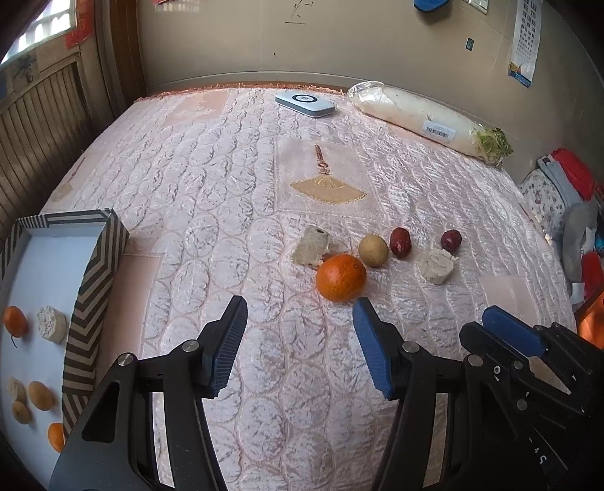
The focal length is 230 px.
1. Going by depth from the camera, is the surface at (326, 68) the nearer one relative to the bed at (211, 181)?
no
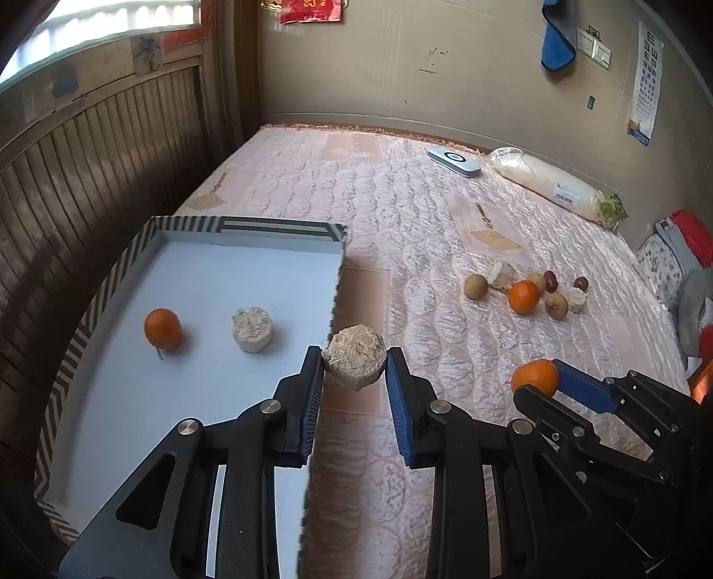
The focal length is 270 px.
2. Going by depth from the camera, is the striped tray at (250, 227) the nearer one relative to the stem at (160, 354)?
no
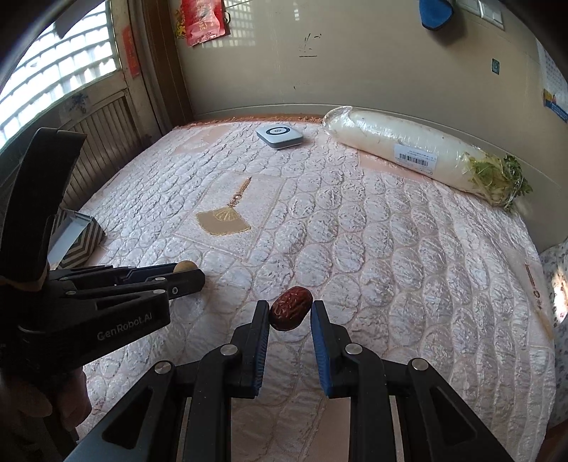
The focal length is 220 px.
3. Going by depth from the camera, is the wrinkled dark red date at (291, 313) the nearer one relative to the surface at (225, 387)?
no
